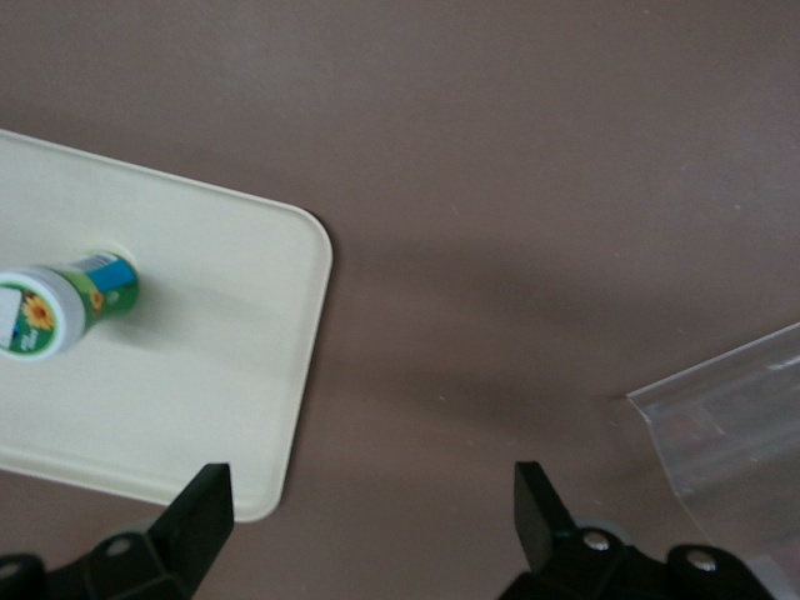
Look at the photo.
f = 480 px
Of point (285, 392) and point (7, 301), point (285, 392) is lower.
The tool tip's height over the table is 21.1 centimetres.
